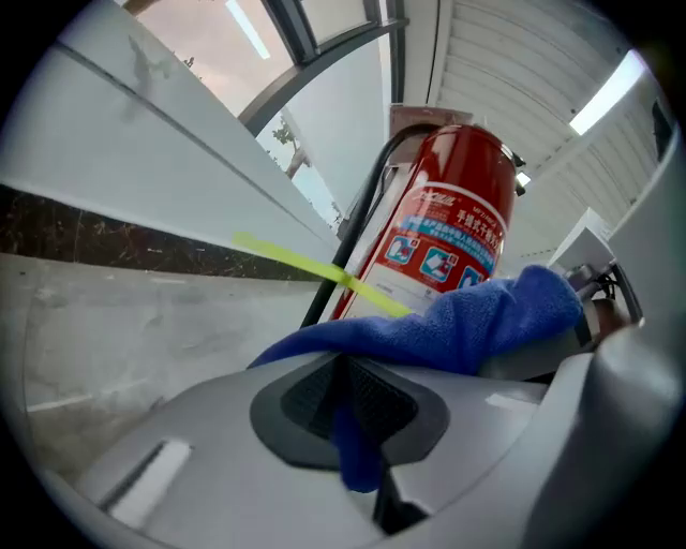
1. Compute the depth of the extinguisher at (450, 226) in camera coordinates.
Roughly 10.1 cm
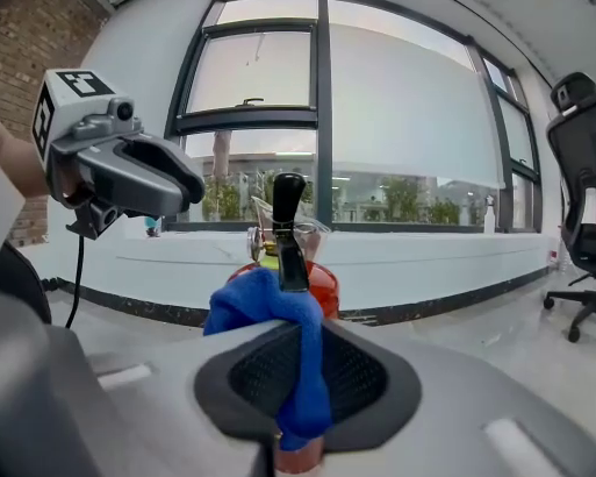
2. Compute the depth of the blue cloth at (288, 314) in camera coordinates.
Roughly 10.0 cm
